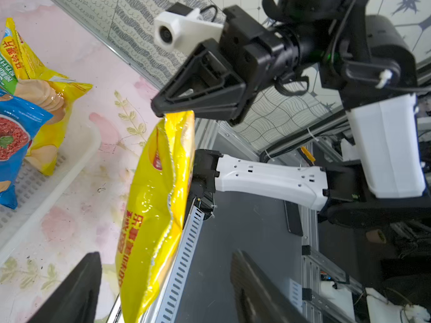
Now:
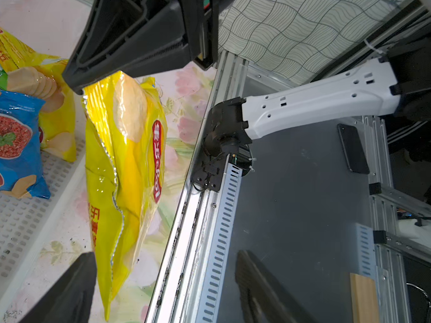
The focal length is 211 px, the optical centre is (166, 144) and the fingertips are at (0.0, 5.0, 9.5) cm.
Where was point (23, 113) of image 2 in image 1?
[29, 121]
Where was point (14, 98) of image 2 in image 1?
[25, 106]
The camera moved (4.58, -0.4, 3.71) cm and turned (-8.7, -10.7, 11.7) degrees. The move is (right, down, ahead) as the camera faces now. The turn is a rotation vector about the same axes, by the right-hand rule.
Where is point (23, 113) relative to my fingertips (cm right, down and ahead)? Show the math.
Match in image 1: (29, 121)
Lens distortion: small
Without the rotation = (29, 121) rotated by (8.7, 10.7, -11.7) degrees = (73, 114)
Parallax in x = 73 − 23 = 50 px
Pixels from centre = 73 − 166 = -93 px
Depth = (focal length × move right − pixels from centre × move ahead) / parallax = (211 × 4.58 − (-93) × 3.71) / 50 = (966.38 − (-345.03)) / 50 = 1311.41 / 50 = 26.2 cm
Right of the camera ≈ -17.7 cm
Down from the camera ≈ -3.6 cm
Offset = (right, down, depth) − fingertips = (-17.7, -3.6, 26.2) − (0.0, 5.0, 9.5) = (-17.7, -8.6, 16.7) cm
Would the fingertips close on that exact spot? no
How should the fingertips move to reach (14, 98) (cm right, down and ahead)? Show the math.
Match in image 1: (25, 106)
Lens distortion: small
Without the rotation = (25, 106) rotated by (8.7, 10.7, -11.7) degrees = (66, 101)
Parallax in x = 66 − 14 = 52 px
Pixels from centre = 66 − 166 = -100 px
Depth = (focal length × move right − pixels from centre × move ahead) / parallax = (211 × 4.58 − (-100) × 3.71) / 52 = (966.38 − (-371)) / 52 = 1337.38 / 52 = 25.7 cm
Right of the camera ≈ -18.5 cm
Down from the camera ≈ -5.3 cm
Offset = (right, down, depth) − fingertips = (-18.5, -5.3, 25.7) − (0.0, 5.0, 9.5) = (-18.5, -10.3, 16.2) cm
Would the fingertips close on that exact spot? no
